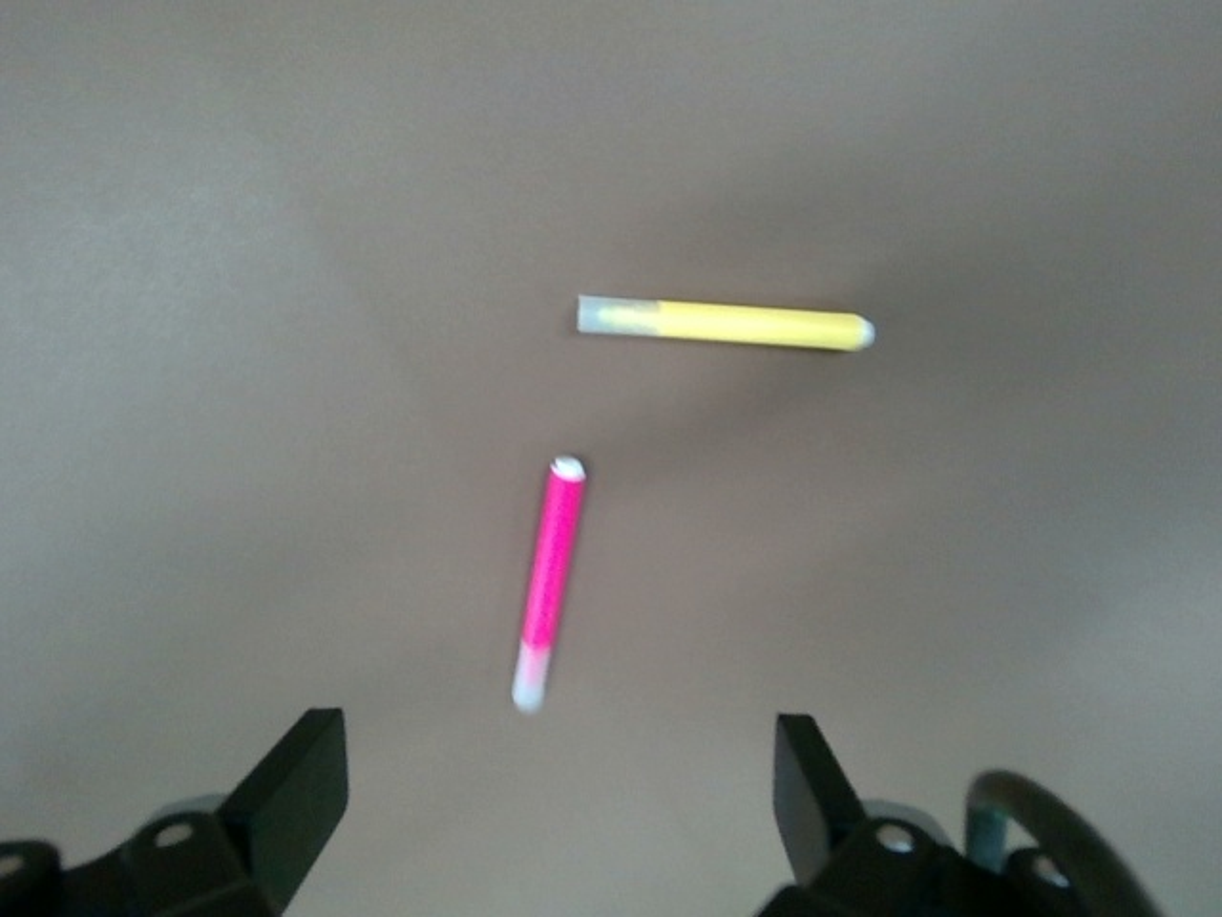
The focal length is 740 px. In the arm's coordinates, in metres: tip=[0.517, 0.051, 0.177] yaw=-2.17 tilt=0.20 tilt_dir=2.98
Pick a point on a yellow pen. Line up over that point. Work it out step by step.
Yellow pen: pixel (600, 314)
Spot straight below the gripper: (553, 472)
Error right in the picture ≈ 0.022 m
Error up in the picture ≈ 0.072 m
Picture right, in the arm's axes = (cos(yaw), sin(yaw)) = (cos(-2.17), sin(-2.17)) = (-0.564, -0.826)
Picture up, in the arm's axes = (-sin(yaw), cos(yaw)) = (0.826, -0.564)
Move = error right × picture right + error up × picture up = 0.022 × (-0.564, -0.826) + 0.072 × (0.826, -0.564) = (0.047, -0.059) m
Goal = tip + move = (0.517, 0.051) + (0.047, -0.059) = (0.564, -0.008) m
Length of the move = √(0.047² + (-0.059)²) = 0.075 m
Lined up to begin with (within 0.02 m)? 0.075 ≥ 0.02, so no
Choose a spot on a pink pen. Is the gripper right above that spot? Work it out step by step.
Pink pen: pixel (566, 478)
Spot straight below the gripper: (553, 472)
Error right in the picture ≈ 0.006 m
Error up in the picture ≈ -0.003 m
Picture right, in the arm's axes = (cos(yaw), sin(yaw)) = (cos(-2.17), sin(-2.17)) = (-0.564, -0.826)
Picture up, in the arm's axes = (-sin(yaw), cos(yaw)) = (0.826, -0.564)
Move = error right × picture right + error up × picture up = 0.006 × (-0.564, -0.826) + (-0.003) × (0.826, -0.564) = (-0.006, -0.003) m
Goal = tip + move = (0.517, 0.051) + (-0.006, -0.003) = (0.511, 0.048) m
Length of the move = √((-0.006)² + (-0.003)²) = 0.007 m
Lined up (within 0.02 m)? 0.007 < 0.02, so yes
